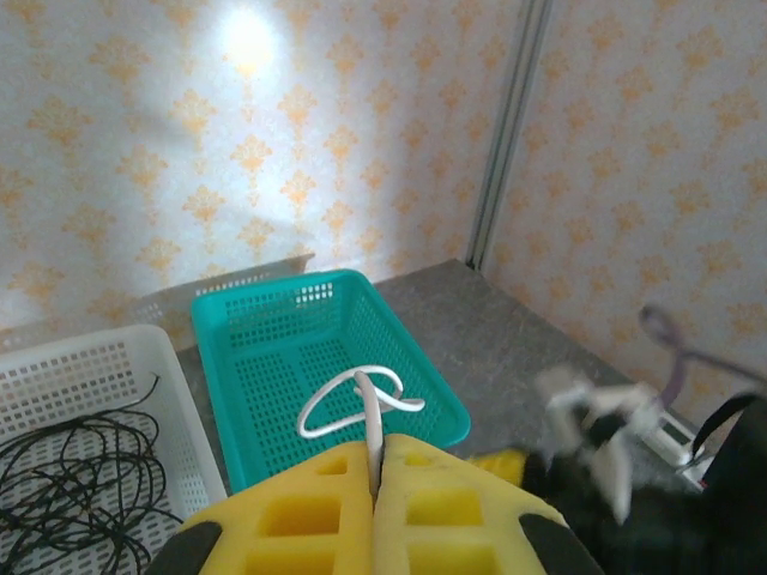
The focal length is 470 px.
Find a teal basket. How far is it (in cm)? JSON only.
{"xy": [276, 338], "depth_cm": 74.0}
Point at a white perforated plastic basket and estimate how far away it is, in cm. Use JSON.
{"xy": [54, 382], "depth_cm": 57.0}
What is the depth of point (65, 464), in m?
0.541
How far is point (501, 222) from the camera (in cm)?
97.9
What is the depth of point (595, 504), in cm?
26.7
